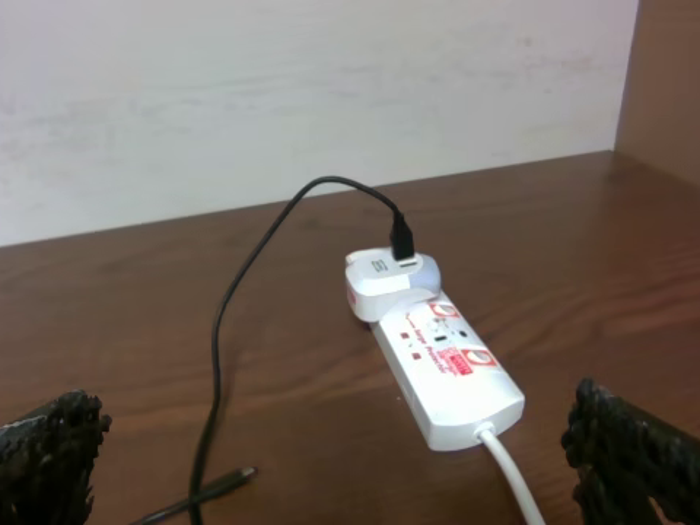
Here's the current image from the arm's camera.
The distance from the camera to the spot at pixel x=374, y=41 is 54.7 cm.
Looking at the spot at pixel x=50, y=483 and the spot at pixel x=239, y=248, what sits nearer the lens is the spot at pixel x=50, y=483.
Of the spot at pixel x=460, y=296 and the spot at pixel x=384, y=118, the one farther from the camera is the spot at pixel x=384, y=118.
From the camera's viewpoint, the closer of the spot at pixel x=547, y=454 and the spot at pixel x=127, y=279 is the spot at pixel x=547, y=454.
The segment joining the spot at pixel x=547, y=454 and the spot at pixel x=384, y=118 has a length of 43.5 cm.
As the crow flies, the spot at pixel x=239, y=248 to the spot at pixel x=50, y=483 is 44.5 cm.
